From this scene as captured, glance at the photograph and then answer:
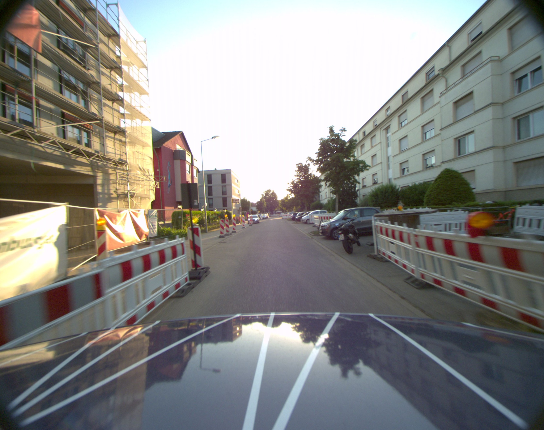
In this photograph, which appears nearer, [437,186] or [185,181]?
[437,186]

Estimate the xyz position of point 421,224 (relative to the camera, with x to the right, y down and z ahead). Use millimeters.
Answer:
(5680, 300, 7311)

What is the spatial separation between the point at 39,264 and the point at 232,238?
9.82 meters

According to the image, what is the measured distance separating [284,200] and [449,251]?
65.4 meters

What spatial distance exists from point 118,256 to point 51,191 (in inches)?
336

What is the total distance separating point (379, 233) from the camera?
5.43 m

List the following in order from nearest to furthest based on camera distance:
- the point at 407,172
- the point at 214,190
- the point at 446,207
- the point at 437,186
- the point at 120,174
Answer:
the point at 446,207, the point at 120,174, the point at 437,186, the point at 407,172, the point at 214,190

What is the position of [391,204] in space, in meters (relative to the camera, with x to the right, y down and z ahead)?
(11.61, -1.27, 18.71)

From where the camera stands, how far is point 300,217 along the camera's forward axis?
2765cm

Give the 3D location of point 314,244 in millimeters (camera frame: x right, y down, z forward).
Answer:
(2047, 1375, 9492)

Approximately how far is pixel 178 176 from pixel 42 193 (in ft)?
46.2

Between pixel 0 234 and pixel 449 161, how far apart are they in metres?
24.7

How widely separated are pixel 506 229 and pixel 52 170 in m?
21.2

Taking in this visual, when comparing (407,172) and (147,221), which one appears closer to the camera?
(147,221)

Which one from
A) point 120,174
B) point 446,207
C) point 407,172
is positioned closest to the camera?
point 446,207

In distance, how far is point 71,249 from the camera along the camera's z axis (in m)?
5.46

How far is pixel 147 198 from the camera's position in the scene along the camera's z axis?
1419 centimetres

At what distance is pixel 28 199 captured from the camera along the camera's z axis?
1161 cm

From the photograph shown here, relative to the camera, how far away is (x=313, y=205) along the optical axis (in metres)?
58.3

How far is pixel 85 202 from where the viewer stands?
494 inches

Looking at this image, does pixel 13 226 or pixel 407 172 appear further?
pixel 407 172

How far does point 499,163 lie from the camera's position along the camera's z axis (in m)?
13.4

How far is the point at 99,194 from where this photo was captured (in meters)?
11.5
